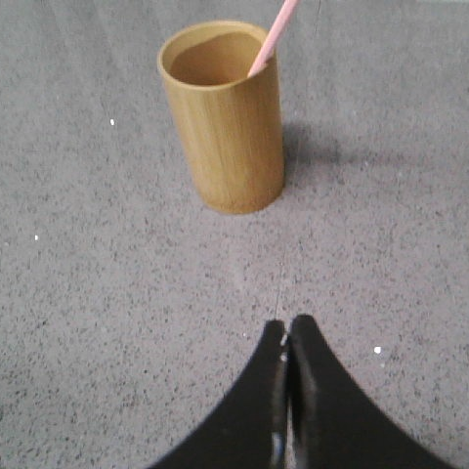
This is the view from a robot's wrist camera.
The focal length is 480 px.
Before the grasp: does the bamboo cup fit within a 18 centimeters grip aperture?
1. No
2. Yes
2
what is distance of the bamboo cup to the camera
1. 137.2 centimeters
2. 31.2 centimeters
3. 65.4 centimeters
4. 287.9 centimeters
2
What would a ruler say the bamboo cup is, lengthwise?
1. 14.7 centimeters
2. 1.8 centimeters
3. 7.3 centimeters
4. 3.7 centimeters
1
